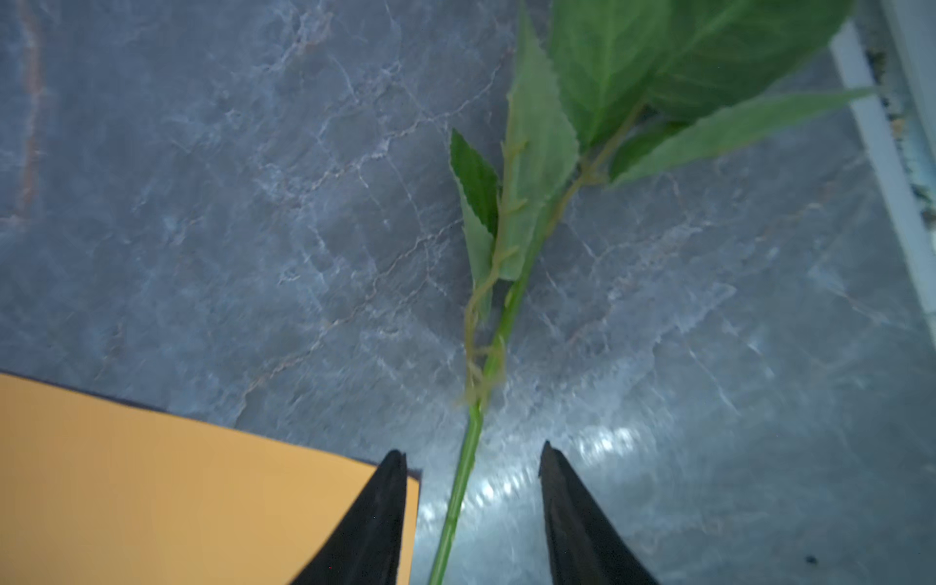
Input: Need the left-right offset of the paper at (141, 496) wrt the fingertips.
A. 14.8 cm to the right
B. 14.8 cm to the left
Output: B
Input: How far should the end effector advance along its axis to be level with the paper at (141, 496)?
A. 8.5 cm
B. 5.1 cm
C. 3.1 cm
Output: C
